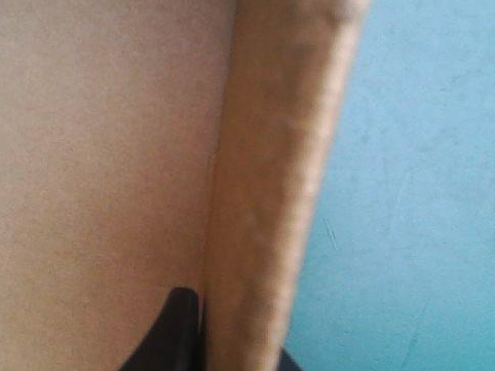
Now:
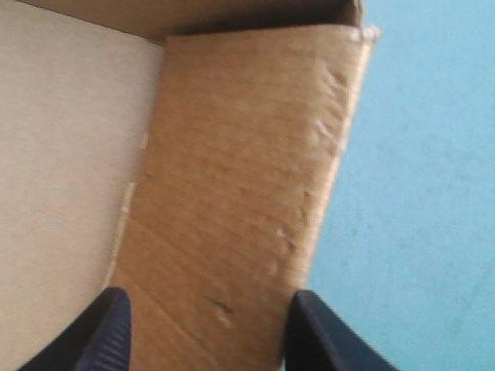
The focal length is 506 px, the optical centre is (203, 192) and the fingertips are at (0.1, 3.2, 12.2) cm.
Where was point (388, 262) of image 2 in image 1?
[409, 171]
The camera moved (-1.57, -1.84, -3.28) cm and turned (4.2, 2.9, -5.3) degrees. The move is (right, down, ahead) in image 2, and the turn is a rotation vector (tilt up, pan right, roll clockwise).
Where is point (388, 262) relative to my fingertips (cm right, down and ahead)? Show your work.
Match in image 1: (409, 171)
Lens distortion: small
Without the rotation = (409, 171) rotated by (-4.2, -2.9, 5.3) degrees = (379, 226)
Shift in y = 226 - 262 = -36 px
Pixels from centre = 226 - 192 = 34 px
Depth = (focal length × move down - pixels from centre × move ahead) / shift = (506 × (-1.84) - 34 × (-3.28)) / (-36) = (-931.04 - (-111.52)) / (-36) = -819.52 / (-36) = 22.8 cm
Right of the camera = (x - centre x) × depth / focal length = (388 - 203) × 22.8 / 506 = 8.3 cm
Down from the camera = (y - centre y) × depth / focal length = (262 - 192) × 22.8 / 506 = 3.2 cm
From the fingertips = (right, down, depth) - fingertips = (8.3, 3.2, 22.8) - (0.1, 3.2, 12.2) = (8.2, 0.0, 10.6) cm
Between the fingers? no
